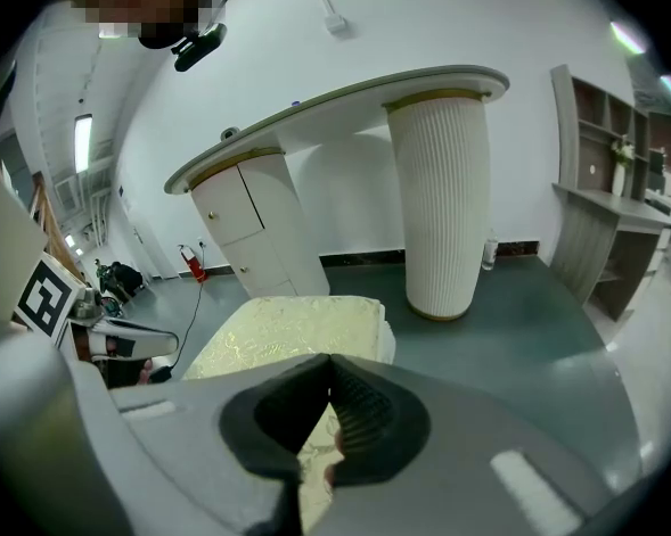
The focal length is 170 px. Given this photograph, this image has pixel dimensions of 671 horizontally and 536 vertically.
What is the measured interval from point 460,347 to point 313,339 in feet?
2.005

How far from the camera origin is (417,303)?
65.0cm

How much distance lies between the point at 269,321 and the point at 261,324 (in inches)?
0.50

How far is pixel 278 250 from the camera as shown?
611 millimetres

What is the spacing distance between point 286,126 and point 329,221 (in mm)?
670

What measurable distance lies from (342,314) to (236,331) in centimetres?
15.8

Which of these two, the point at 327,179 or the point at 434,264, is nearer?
the point at 434,264

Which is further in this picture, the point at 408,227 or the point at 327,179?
the point at 327,179

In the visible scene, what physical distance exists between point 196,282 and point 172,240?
68.8 cm

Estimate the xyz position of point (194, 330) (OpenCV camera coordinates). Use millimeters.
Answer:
(-1093, 488, 1063)

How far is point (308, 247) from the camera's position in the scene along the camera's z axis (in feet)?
2.354

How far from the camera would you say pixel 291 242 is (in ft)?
2.082

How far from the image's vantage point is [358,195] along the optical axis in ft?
2.875

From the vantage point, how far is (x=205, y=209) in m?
0.478

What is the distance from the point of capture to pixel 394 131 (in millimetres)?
383

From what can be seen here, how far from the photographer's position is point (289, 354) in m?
0.176

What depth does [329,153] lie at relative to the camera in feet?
2.594

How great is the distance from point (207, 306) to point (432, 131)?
5.907ft

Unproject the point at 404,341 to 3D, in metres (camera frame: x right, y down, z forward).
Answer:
(0.266, 0.282, 0.603)

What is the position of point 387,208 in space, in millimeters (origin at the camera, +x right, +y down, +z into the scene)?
(280, -316, 873)

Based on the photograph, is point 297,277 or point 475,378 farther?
point 297,277
